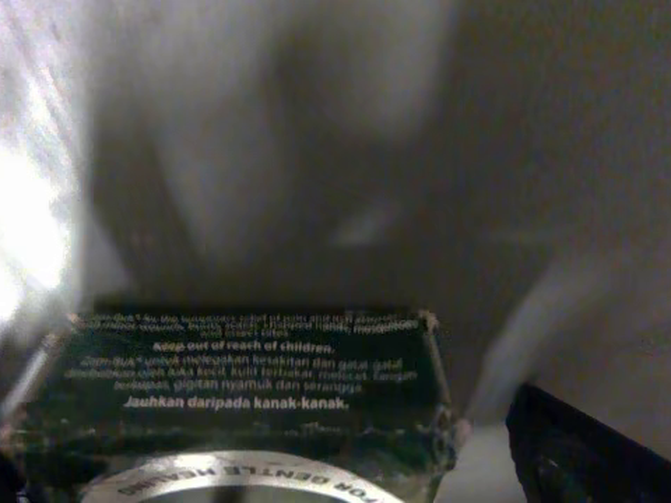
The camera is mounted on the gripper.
Do you think point 130,122 or point 469,303 is closer to the camera?
Answer:
point 130,122
how far away is point 611,178 from the camera in this shot
Report lengths in cm. Roughly is fine. Just the number.
Answer:
7
Estimate how far from the lens point 67,180 is. Report lengths in cm. Roughly is fine. Just the number.
Answer:
6
depth of point 589,305
Report lengths in cm. Roughly is fine. Just the number.
Answer:
8
how far away is point 130,122 from point 469,303
Report lengths in cm. Roughly is fine. Just the number.
Answer:
6
For this image, is point 421,316 less than 20 cm away from the camera? Reply YES or NO.
Answer:
YES
From the camera, how far is point 571,159 (cm)? Roughly is fine. Just the number.
Answer:
7
